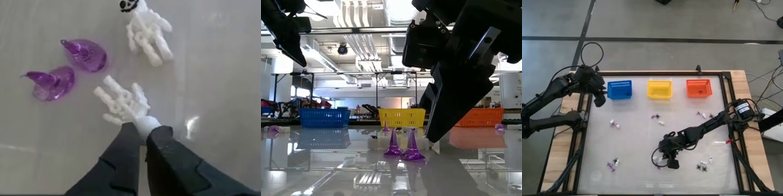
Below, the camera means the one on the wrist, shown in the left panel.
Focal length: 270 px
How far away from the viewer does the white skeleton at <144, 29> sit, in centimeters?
It's about 11.3cm away.
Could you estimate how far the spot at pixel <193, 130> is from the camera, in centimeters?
Maybe 10.9cm.
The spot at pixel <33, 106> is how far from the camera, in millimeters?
Depth: 135mm.
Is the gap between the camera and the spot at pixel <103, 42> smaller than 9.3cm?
Nope.
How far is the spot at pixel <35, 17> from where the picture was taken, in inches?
5.6in from the camera.
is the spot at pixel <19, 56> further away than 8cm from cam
Yep.
